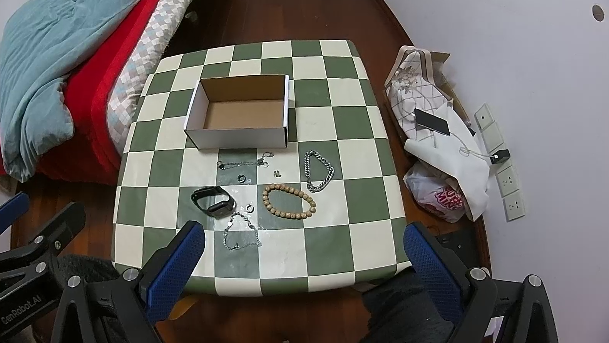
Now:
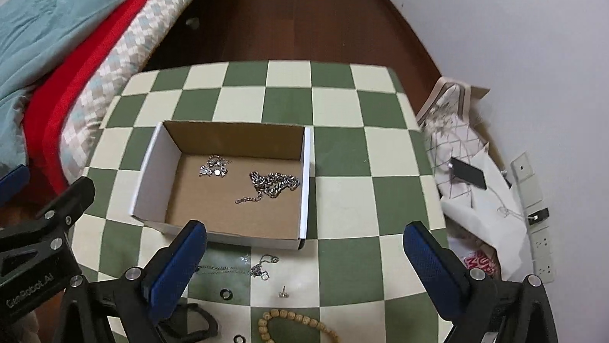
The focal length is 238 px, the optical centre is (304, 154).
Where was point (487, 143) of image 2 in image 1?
[451, 99]
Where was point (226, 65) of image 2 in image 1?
[233, 47]
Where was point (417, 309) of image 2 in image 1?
[368, 188]
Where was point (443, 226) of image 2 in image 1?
[384, 137]
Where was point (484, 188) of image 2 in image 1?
[447, 134]
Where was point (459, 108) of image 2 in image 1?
[422, 71]
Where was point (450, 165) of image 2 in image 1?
[414, 115]
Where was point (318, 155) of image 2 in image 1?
[296, 95]
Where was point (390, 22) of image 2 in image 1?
[370, 3]
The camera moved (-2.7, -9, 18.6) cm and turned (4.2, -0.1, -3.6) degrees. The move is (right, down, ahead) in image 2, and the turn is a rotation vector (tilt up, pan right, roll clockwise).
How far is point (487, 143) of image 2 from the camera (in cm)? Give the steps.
Match in image 1: (451, 99)
Lens distortion: too large to triangulate
Depth by eye ≈ 67.2 cm
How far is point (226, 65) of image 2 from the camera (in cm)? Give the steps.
Match in image 1: (233, 47)
Lens distortion: too large to triangulate
Depth by eye ≈ 40.5 cm
